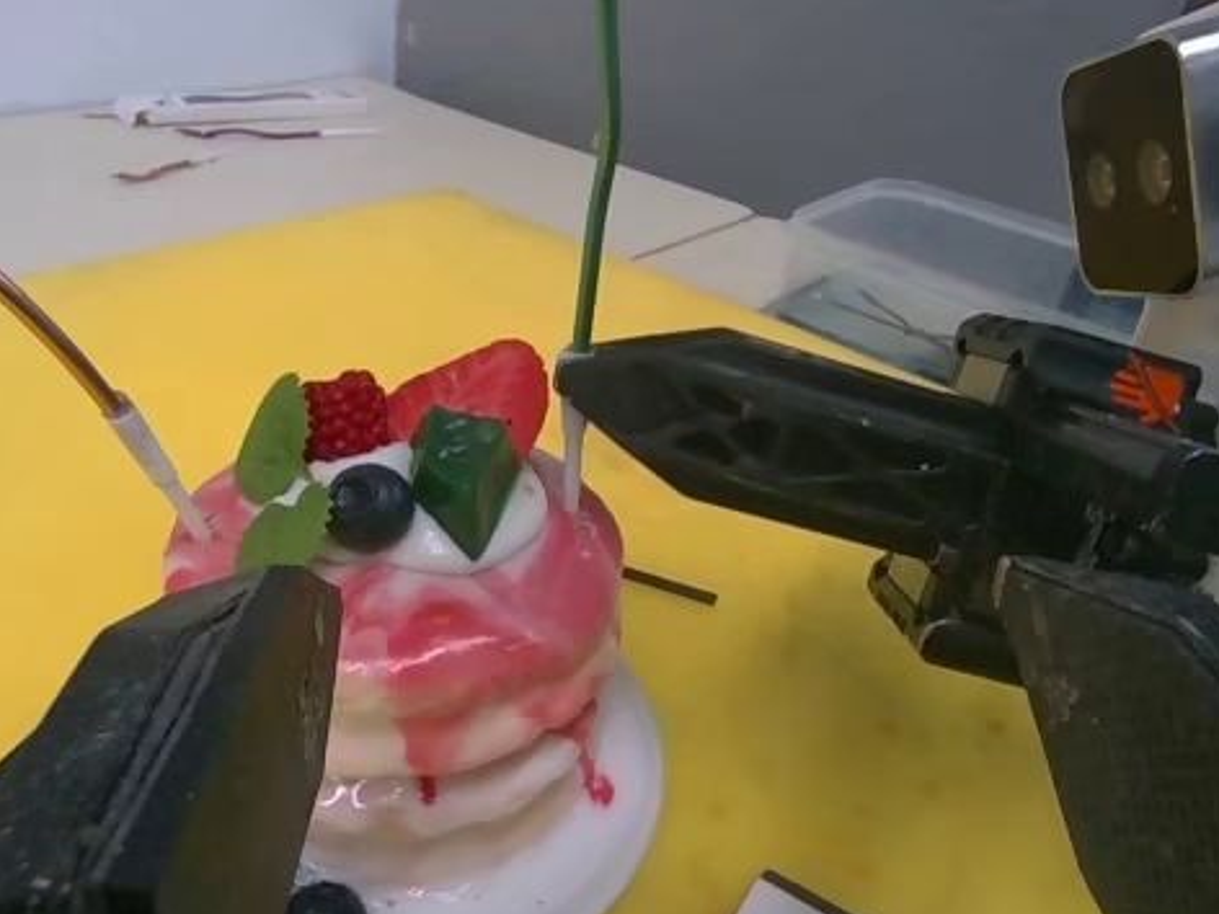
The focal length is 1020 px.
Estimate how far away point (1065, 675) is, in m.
0.088
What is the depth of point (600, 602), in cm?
17.4
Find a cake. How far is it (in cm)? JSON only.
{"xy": [414, 497], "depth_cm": 16.7}
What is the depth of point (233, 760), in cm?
6.7
